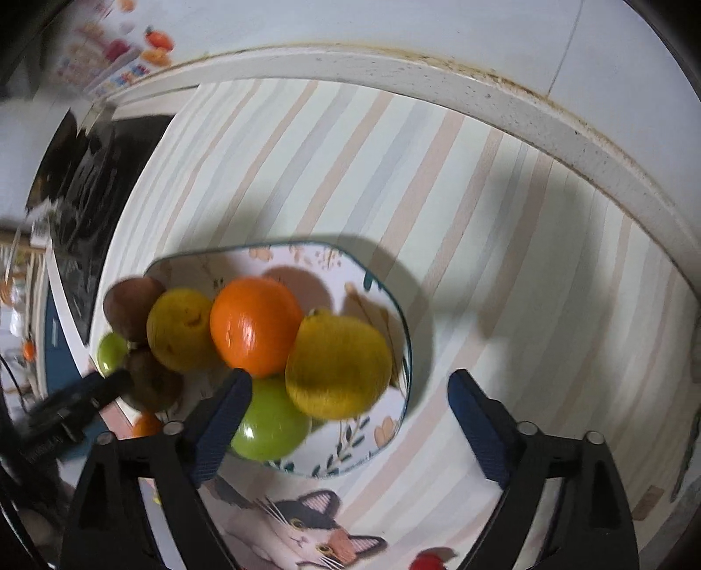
For my depth test, please say which of the surface at x=340, y=488 and the surface at x=557, y=246 is the farther object. The surface at x=340, y=488.
Say the depth of the surface at x=402, y=433. Approximately 16.9cm.
How much greater is the camera distance to the surface at x=277, y=272 than to the surface at x=270, y=382? Approximately 3.6cm.
Distance between the surface at x=402, y=433 and the surface at x=561, y=415 please Approximately 12.3cm.
What distance is there between the surface at x=213, y=267 and the surface at x=557, y=246? Approximately 25.9cm.
Is the surface at x=561, y=415 less than 10cm out from the lens? (Y/N) N.
